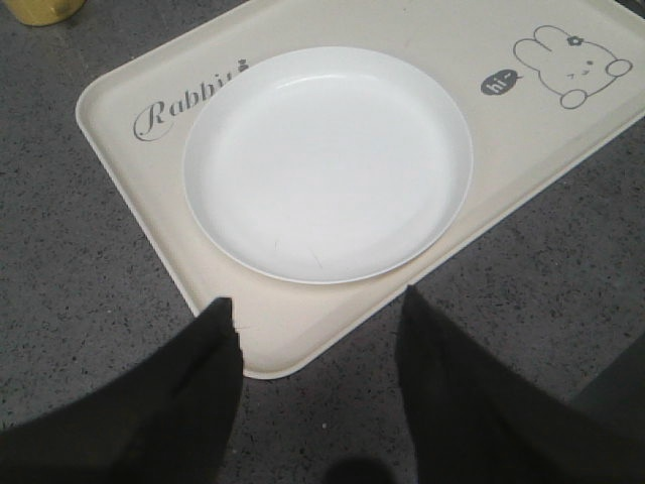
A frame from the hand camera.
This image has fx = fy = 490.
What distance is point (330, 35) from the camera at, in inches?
15.4 inches
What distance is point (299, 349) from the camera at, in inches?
10.7 inches
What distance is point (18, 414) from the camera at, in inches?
10.5 inches
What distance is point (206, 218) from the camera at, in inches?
12.1 inches
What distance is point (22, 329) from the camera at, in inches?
11.5 inches
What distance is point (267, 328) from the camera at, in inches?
11.0 inches
